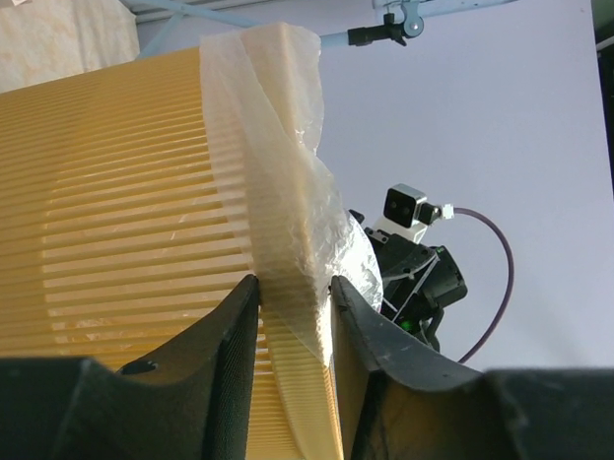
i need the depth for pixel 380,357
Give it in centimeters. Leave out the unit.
8

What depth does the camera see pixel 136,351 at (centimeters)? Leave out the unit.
17

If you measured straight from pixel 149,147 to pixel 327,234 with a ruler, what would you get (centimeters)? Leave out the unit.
9

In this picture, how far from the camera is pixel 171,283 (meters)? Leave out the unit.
0.16

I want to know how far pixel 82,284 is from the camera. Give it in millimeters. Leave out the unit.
169

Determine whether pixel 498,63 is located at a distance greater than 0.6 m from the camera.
yes

